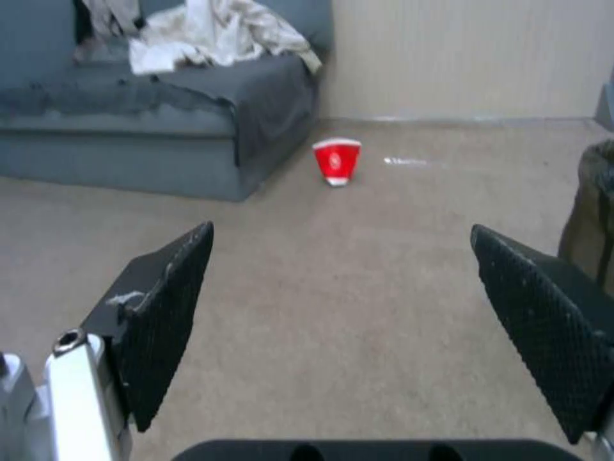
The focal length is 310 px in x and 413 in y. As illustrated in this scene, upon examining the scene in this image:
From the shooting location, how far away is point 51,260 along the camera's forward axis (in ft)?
2.624

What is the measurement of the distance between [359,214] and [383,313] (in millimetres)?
337

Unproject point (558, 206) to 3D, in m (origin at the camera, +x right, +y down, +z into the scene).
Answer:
(0.675, -0.058, 0.831)

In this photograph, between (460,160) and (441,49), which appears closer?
(460,160)

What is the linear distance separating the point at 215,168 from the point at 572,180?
1.075m

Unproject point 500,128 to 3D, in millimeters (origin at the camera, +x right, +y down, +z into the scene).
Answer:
(807, -333, 1294)

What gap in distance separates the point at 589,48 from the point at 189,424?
5.391 ft

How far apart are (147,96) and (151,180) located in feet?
0.736

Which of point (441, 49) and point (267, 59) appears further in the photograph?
point (441, 49)

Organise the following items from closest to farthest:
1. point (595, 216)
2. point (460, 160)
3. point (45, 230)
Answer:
1. point (595, 216)
2. point (45, 230)
3. point (460, 160)

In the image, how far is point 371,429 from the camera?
0.408 meters

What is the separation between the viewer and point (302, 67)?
1.209m

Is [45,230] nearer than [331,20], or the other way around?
[45,230]

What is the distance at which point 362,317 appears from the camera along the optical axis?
0.568m

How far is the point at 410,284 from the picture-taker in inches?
24.88

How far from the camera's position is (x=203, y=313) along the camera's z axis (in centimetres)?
60.1

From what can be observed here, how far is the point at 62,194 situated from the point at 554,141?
1.819 metres

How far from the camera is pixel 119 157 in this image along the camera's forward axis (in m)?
1.075

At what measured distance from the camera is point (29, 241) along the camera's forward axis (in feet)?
2.912

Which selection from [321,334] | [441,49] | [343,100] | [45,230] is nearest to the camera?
[321,334]

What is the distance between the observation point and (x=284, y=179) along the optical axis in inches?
42.86

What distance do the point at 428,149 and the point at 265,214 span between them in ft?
2.229

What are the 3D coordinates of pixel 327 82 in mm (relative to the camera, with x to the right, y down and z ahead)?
(99, -555, 1516)
